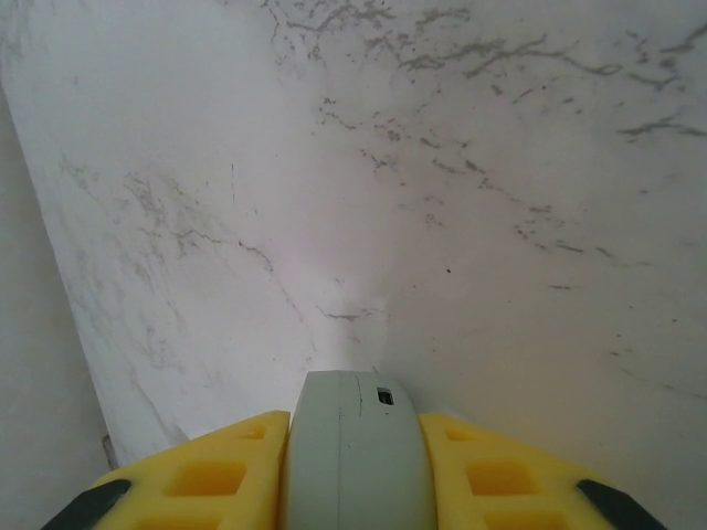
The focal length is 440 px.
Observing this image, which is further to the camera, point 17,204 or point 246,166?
point 17,204

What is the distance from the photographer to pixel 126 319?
303 millimetres

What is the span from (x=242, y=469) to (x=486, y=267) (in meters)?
0.056

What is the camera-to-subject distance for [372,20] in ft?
0.286

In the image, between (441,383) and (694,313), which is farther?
(441,383)

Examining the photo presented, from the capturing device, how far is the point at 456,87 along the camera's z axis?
7.8 centimetres

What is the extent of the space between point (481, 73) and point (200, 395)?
214mm

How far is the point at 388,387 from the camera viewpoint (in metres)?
0.096

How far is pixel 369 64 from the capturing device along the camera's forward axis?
0.091m

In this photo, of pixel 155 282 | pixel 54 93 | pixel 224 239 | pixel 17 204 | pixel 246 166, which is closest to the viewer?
pixel 246 166

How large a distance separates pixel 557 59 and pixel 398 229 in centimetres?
4.5

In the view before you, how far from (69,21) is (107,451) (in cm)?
55.7

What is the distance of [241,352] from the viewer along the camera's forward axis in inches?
7.02

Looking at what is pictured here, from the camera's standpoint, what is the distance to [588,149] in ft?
0.216

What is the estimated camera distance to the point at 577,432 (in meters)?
0.080

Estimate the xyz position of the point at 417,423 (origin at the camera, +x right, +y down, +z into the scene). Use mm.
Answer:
(12, 30, 83)

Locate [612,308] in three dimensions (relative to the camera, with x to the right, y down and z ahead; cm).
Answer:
(4.2, 0.6, 7.0)
